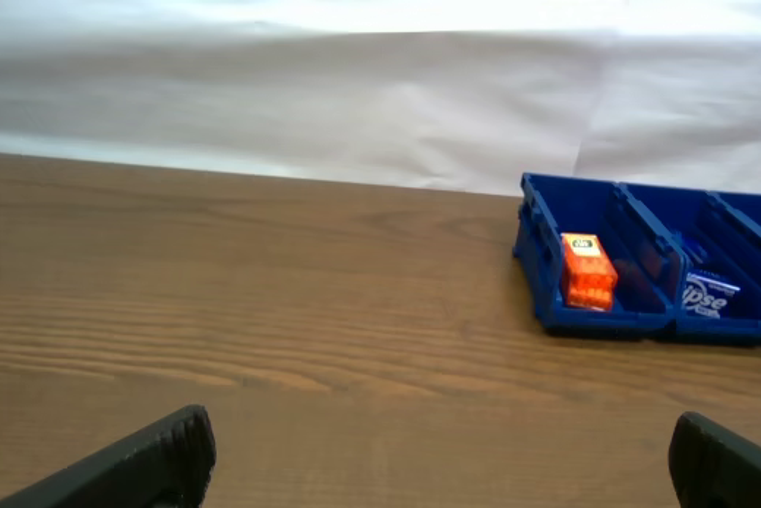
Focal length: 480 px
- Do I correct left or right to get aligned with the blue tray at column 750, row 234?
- I'd say right.
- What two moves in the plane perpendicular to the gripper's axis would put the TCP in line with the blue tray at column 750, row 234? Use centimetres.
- Aligning the claw with the blue tray at column 750, row 234 in the end effector's frame takes 26.2 cm to the right and 8.9 cm down.
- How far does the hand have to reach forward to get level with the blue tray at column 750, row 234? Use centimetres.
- It's 33.4 cm.
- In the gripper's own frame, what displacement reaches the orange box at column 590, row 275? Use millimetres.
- You'd move 116 mm to the right, 114 mm down and 292 mm forward.
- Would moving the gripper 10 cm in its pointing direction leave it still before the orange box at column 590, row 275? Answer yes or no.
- Yes
